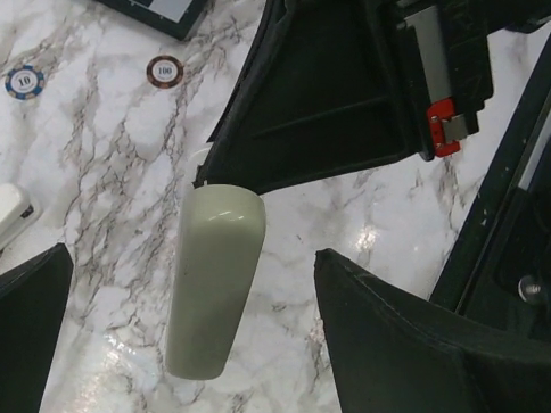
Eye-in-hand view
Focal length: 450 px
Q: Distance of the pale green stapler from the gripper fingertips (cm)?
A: 2cm
